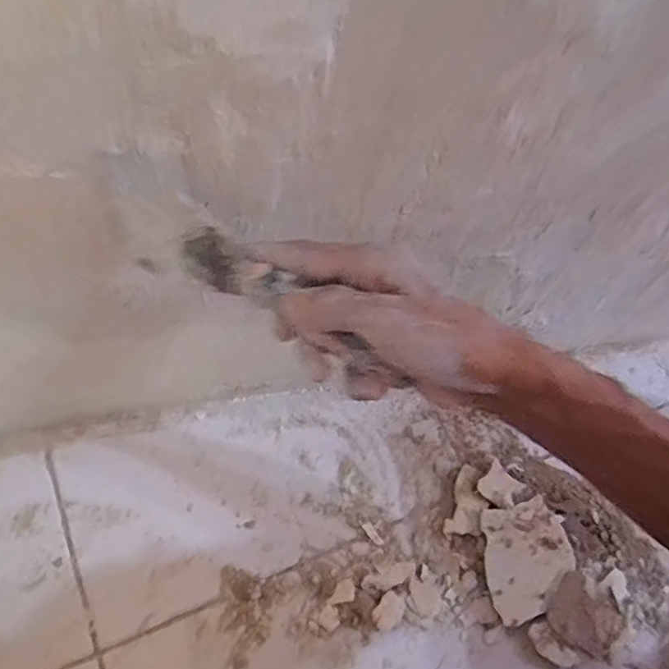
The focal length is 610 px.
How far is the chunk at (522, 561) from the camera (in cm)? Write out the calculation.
Edge pixels: (528, 499), (528, 623)
Physical size ≈ 12.5 cm
Apparent size = 623 - 499 = 124 px
Distance from the camera = focal length · physical size / apparent size = 610 · 12.5 / 124 = 61.5 cm
